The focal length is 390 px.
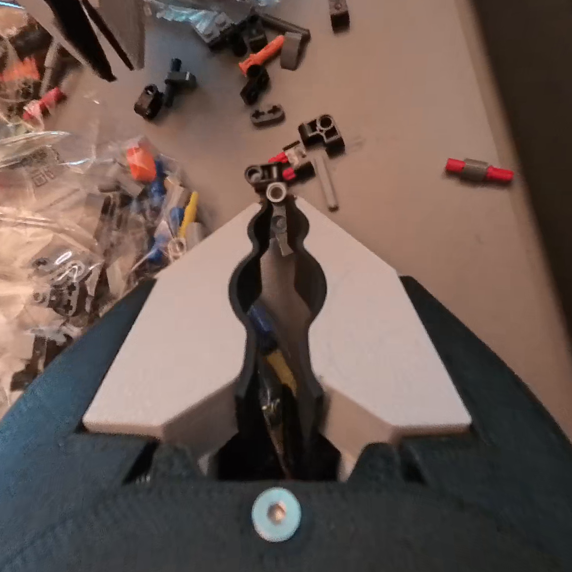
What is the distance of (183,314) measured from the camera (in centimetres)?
8.5

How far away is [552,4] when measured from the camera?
0.426ft

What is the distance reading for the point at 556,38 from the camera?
129 millimetres

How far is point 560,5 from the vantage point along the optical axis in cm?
12.9

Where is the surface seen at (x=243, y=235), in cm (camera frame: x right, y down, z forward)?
(-1.2, -1.5, 10.9)

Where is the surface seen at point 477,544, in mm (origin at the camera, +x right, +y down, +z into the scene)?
(23, 30, 51)

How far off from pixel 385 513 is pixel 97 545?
0.035 meters

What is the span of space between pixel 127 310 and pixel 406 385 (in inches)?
2.31

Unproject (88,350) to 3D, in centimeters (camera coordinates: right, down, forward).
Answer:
(-3.9, 1.2, 7.7)

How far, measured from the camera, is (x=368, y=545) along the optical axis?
5.1 centimetres

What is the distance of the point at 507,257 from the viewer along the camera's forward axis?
0.476ft

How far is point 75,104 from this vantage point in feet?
0.620

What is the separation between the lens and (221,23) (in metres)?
0.173

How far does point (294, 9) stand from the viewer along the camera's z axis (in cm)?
17.1
